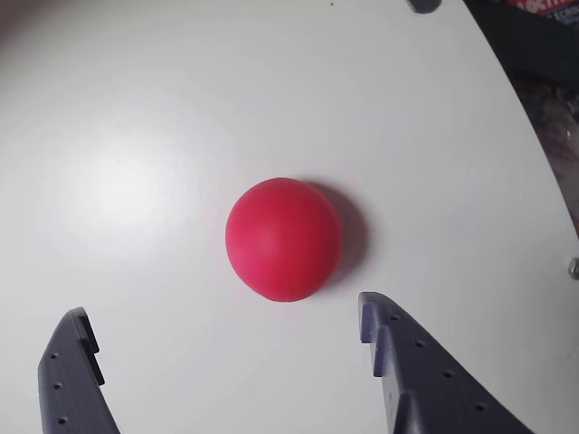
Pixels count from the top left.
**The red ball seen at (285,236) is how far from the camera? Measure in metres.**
0.232

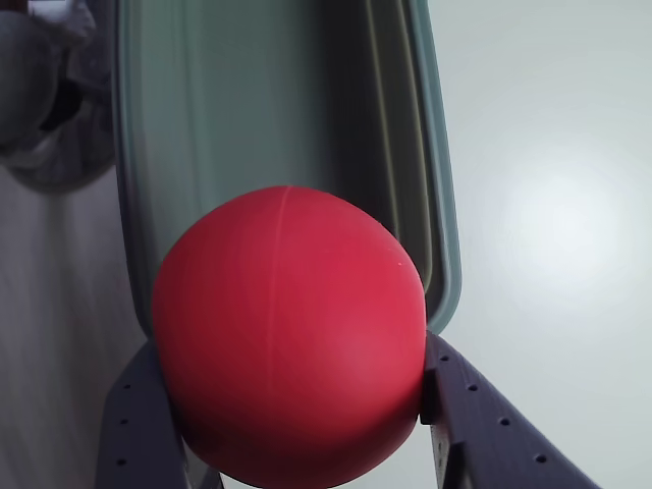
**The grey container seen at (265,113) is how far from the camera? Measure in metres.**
0.250

